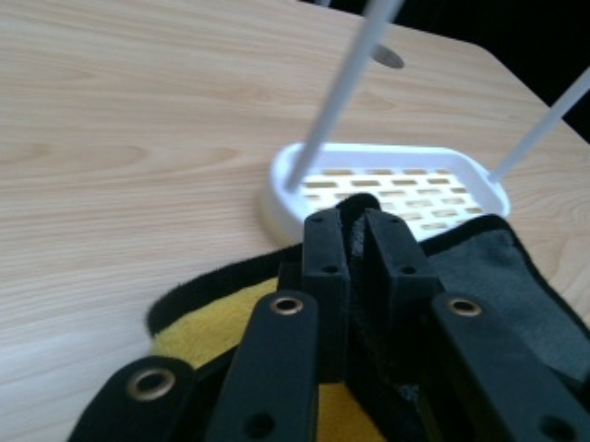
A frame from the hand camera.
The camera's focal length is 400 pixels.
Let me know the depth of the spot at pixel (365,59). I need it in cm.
Depth: 13.7 cm.
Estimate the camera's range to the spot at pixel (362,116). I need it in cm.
Approximately 31.1 cm.
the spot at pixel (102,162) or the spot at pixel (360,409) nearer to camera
The nearer one is the spot at pixel (360,409).
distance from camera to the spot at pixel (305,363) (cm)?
Close to 5.8 cm.
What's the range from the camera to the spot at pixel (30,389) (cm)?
Approximately 12.7 cm.
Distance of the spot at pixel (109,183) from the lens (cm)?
Maybe 18.7 cm.
